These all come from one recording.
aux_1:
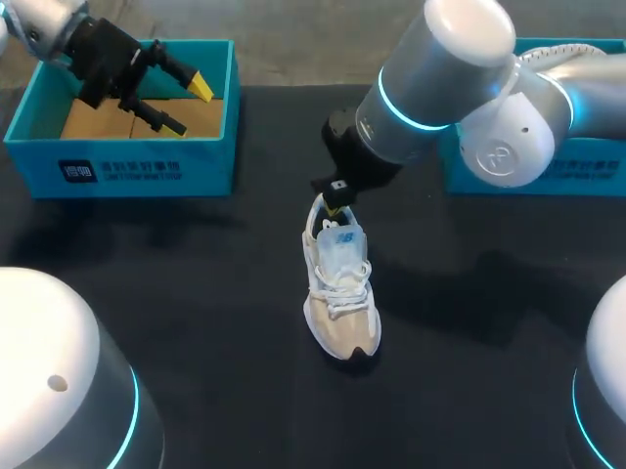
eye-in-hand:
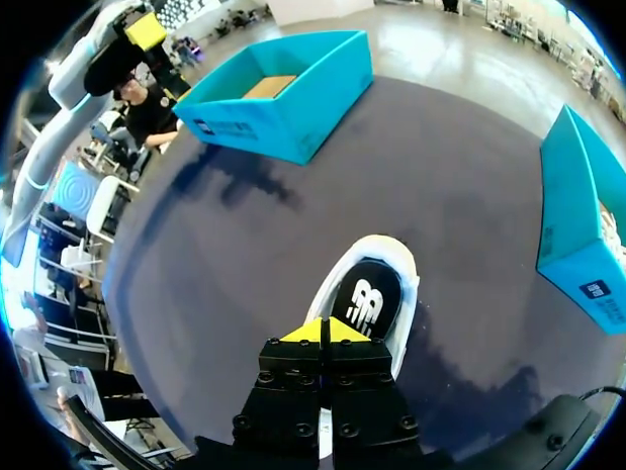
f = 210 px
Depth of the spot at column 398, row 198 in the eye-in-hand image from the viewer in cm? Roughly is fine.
28 centimeters
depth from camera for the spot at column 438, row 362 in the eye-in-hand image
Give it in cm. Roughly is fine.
19 centimeters
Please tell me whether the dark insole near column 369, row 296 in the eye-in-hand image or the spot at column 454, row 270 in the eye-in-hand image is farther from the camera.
The spot at column 454, row 270 in the eye-in-hand image
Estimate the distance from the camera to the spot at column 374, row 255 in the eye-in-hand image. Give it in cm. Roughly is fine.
15 centimeters
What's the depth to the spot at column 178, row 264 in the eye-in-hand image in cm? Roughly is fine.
36 centimeters
